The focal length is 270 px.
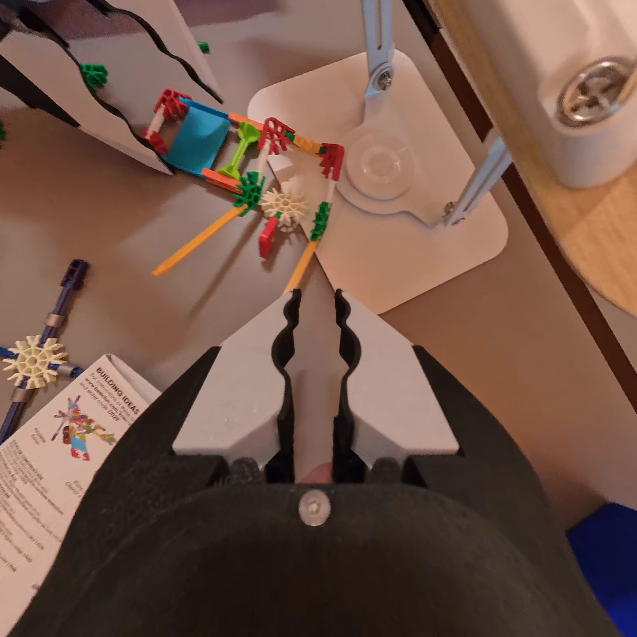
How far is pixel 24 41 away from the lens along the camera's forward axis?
0.140 m

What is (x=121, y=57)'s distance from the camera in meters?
0.242

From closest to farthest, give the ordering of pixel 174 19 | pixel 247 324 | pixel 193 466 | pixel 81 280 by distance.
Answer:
pixel 193 466 → pixel 247 324 → pixel 174 19 → pixel 81 280

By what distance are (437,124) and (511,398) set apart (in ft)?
0.828

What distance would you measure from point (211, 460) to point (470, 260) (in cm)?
25.0

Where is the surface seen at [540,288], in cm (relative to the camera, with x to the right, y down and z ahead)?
(19.7, -2.6, 24.2)

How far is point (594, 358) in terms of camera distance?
23.7 centimetres

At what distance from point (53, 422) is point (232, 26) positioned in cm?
35.9

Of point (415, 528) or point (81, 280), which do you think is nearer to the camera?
point (415, 528)

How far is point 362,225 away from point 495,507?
0.709ft

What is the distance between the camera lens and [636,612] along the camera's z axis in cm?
14.9

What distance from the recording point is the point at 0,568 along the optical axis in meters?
0.161

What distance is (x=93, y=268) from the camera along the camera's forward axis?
0.215 meters

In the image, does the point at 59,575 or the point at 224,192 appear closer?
the point at 59,575

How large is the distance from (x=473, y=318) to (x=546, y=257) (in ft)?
0.304

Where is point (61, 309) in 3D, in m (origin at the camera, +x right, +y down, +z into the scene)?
(-0.191, -0.006, 0.203)

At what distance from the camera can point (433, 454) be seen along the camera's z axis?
0.205ft

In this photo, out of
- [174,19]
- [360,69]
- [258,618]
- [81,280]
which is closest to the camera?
[258,618]

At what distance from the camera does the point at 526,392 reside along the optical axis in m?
0.228

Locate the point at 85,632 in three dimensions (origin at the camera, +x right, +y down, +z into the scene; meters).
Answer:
(-0.031, 0.042, 0.037)

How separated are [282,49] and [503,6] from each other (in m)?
0.278

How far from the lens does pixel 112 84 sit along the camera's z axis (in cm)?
23.8

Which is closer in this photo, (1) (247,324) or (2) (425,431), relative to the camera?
(2) (425,431)
